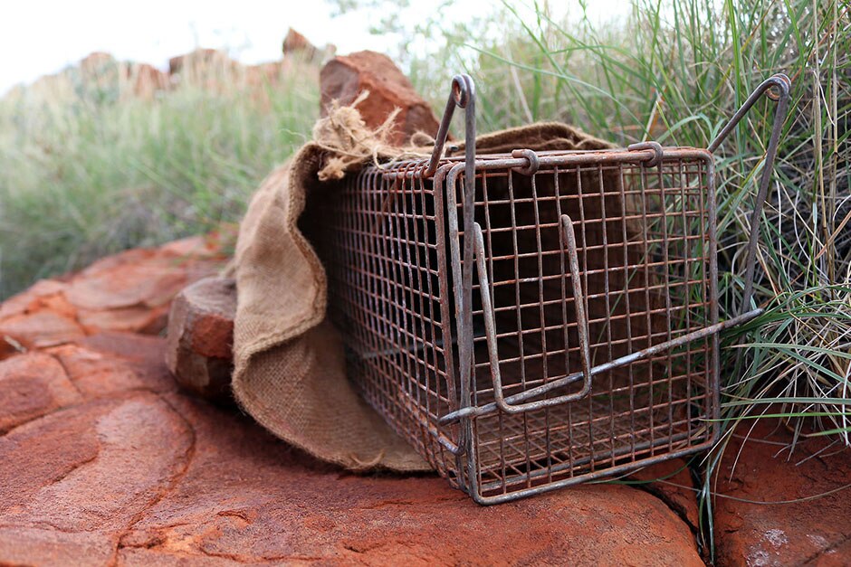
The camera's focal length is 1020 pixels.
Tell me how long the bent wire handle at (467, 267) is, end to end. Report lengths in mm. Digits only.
204
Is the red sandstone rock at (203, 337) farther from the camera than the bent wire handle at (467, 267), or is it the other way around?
red sandstone rock
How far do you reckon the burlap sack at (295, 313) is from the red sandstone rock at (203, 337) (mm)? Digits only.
80
